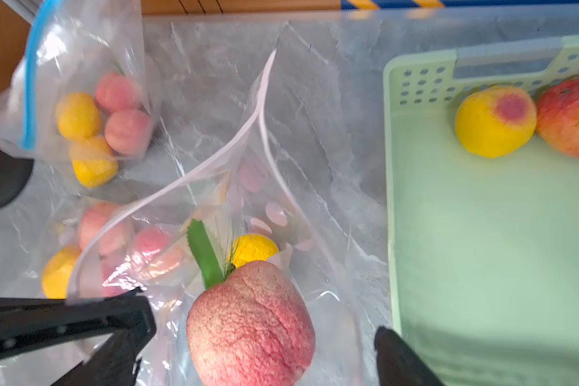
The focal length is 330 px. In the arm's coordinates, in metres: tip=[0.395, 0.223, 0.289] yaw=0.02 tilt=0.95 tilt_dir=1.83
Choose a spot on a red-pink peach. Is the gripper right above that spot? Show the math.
Red-pink peach: pixel (252, 342)
Spot straight below the gripper: (304, 341)
Offset right in the picture: about -0.021 m
Offset up in the picture: about 0.000 m
Picture right, in the arm's axes = (cos(yaw), sin(yaw)) = (cos(0.02), sin(0.02)) = (1.000, 0.020)
Picture up, in the arm's axes = (-sin(yaw), cos(yaw)) = (-0.020, 1.000)
Move = offset right * picture right + offset up * picture up = -0.021 * (1.000, 0.020) + 0.000 * (-0.020, 1.000) = (-0.021, 0.000) m
Goal = tip + move = (0.395, 0.223) + (-0.021, 0.000) = (0.374, 0.223) m
Distance to move = sqrt((-0.021)^2 + 0.000^2) = 0.021 m
Lined up (within 0.02 m)? 0.021 >= 0.02, so no
